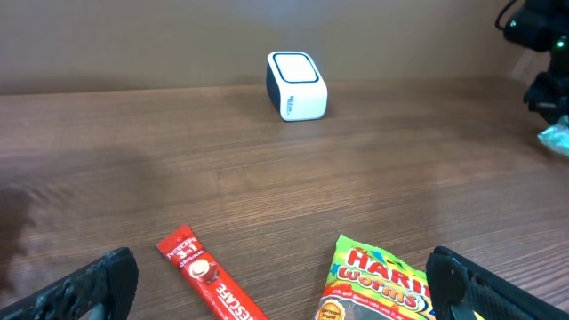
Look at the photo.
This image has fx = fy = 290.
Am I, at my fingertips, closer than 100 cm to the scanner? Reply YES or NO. YES
